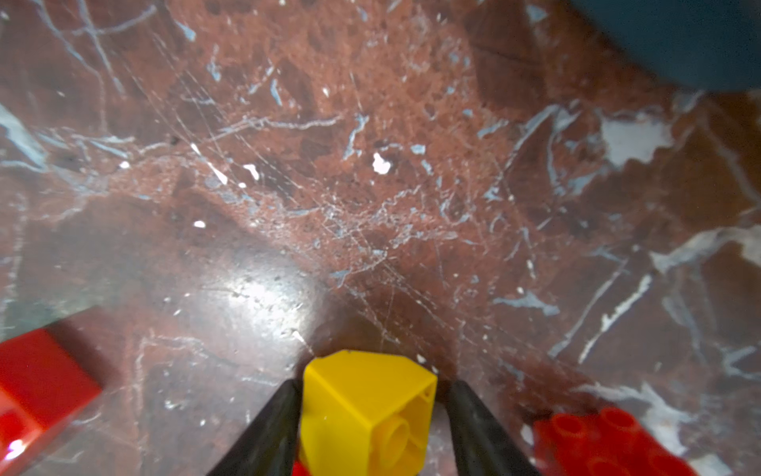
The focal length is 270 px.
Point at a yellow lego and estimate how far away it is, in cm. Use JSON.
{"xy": [368, 394], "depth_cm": 7.5}
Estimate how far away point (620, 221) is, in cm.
8.6
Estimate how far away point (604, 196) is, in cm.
8.5
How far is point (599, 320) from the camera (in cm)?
9.1
